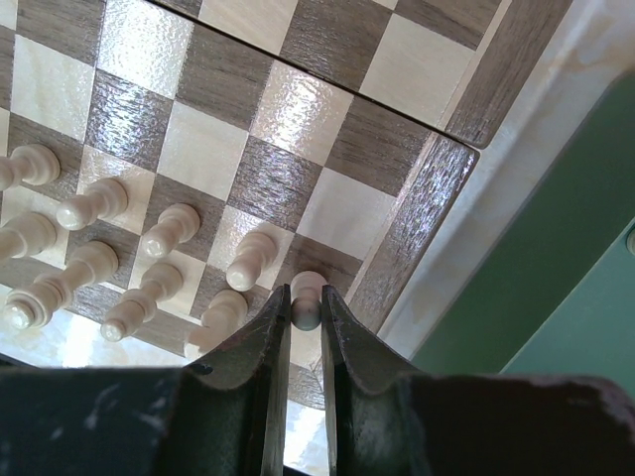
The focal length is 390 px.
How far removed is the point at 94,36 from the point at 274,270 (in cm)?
11.0

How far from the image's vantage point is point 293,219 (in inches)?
6.24

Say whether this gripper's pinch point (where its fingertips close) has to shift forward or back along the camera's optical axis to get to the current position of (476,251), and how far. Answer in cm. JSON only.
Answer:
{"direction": "forward", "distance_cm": 3.4}

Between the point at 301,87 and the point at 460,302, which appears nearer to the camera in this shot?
the point at 301,87

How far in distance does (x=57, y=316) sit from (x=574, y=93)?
28.1 cm

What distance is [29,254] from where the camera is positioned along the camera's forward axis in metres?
0.161

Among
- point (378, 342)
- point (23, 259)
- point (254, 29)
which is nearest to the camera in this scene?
point (378, 342)

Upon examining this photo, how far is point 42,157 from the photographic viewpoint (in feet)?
0.497

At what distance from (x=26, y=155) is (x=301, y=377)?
15.0 cm

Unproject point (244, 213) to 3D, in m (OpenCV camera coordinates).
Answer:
(-0.030, -0.011, 0.159)

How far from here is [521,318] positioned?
138 millimetres

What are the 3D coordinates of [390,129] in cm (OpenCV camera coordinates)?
(2.7, -4.1, 14.2)

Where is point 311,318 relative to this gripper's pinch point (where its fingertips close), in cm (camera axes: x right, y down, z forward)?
(0.1, 0.8, -0.9)

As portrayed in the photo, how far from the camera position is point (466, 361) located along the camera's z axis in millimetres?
158

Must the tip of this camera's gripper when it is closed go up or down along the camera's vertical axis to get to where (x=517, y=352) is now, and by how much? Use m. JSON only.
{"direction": "down", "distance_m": 0.018}

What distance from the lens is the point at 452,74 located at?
0.438 ft

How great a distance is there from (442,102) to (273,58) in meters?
0.062

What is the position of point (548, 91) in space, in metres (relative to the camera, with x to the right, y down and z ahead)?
(0.094, -0.061, 0.156)

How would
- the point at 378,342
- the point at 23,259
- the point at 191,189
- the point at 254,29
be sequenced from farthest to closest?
1. the point at 23,259
2. the point at 191,189
3. the point at 254,29
4. the point at 378,342

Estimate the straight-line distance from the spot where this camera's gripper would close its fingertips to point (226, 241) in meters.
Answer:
0.043

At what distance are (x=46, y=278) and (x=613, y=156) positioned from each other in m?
0.206

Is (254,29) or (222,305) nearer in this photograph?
(254,29)

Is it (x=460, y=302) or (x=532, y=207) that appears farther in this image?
(x=460, y=302)

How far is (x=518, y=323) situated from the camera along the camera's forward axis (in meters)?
0.139

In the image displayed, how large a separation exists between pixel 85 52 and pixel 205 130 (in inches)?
2.00

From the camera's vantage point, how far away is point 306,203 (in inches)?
6.12

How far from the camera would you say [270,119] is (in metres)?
0.144
